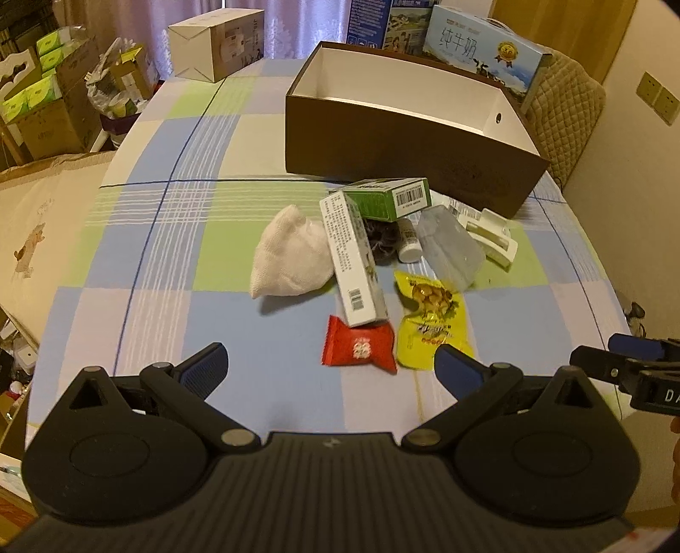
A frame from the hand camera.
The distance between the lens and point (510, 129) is 430 millimeters.
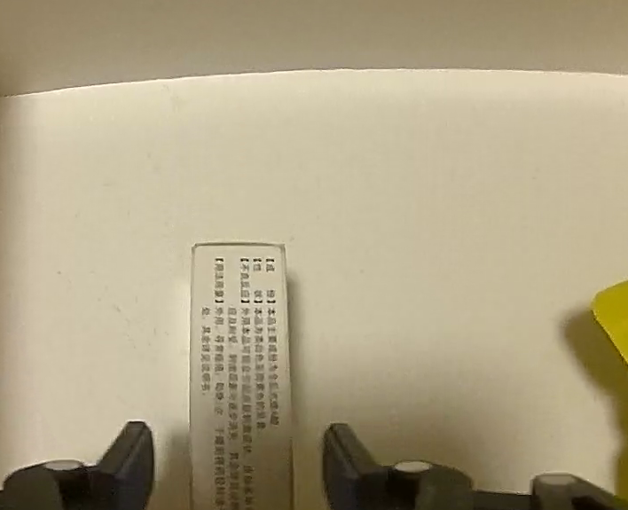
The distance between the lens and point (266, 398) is 168 millimeters.
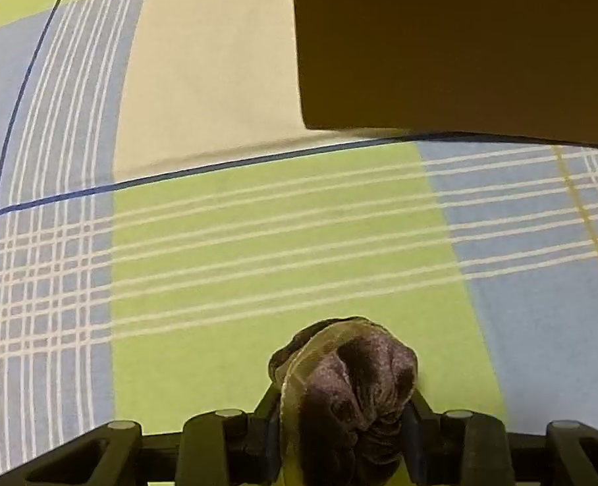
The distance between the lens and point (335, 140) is 228 millimeters.
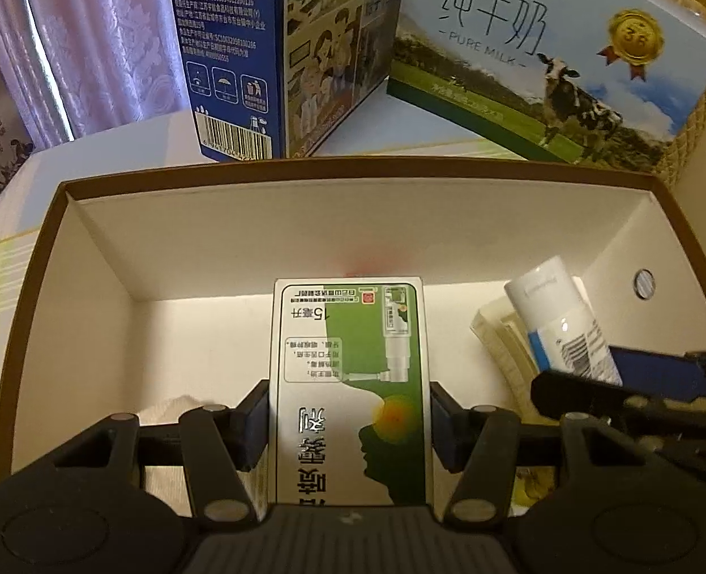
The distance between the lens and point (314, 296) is 148 millimeters.
